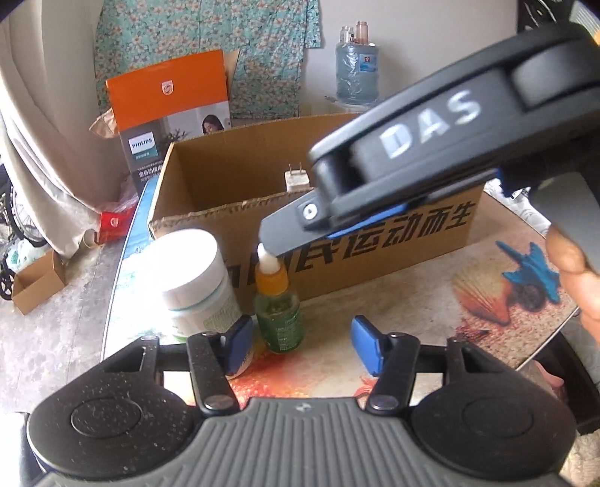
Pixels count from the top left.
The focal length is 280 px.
The depth of the orange-topped carton at (169, 112) is 0.841 m.
Seen from the camera, of the surface at (365, 337) and the green dropper bottle at (278, 318) the further one is the green dropper bottle at (278, 318).
Of the white-lidded jar at (195, 277) and the surface at (290, 39), the shallower in depth is the white-lidded jar at (195, 277).
Seen from the camera, the surface at (122, 50) lies further off than the cardboard box at (375, 247) by about 0.783 m.
Comparing the surface at (462, 320) with the surface at (99, 296), the nearer to the camera is the surface at (462, 320).
In this photo, of the surface at (222, 190) and the surface at (299, 257), the one closer to the camera is the surface at (299, 257).
The orange-topped carton at (169, 112) and the green dropper bottle at (278, 318) sit about 0.983 m from each other.
